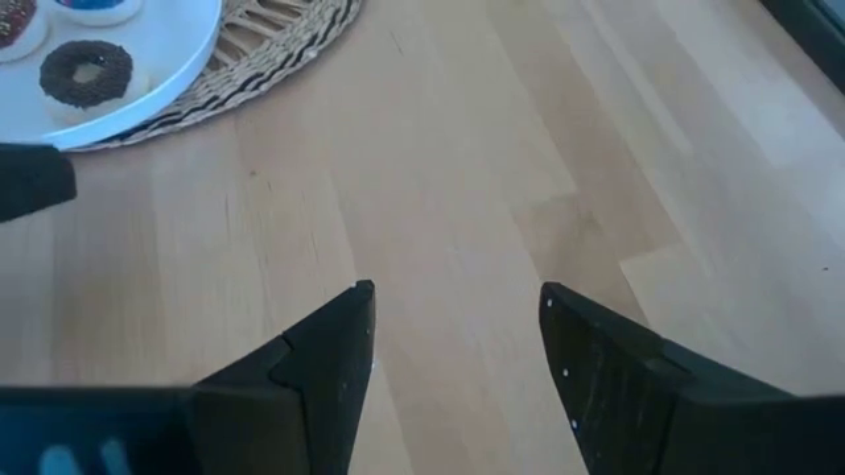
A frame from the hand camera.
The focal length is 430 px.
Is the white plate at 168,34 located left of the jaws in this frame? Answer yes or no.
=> Yes
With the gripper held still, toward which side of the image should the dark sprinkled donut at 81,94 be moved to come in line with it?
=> right
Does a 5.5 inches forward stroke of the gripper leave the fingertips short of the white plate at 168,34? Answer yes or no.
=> Yes
